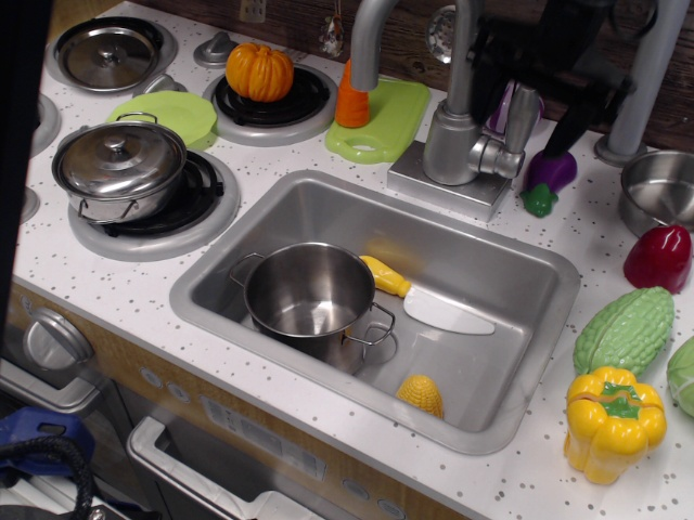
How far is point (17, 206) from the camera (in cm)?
15.3
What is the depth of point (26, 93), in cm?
14.1
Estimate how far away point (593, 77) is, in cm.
38.8
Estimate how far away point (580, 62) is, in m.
0.396
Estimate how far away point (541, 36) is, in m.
0.385
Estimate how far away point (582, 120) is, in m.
0.401
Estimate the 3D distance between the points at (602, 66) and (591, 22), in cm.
3.9
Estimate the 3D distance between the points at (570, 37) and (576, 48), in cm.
0.7
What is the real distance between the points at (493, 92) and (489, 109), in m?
0.019
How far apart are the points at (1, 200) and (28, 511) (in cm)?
17.7
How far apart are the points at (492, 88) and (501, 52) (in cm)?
2.3
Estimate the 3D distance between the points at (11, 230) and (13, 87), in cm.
3.5
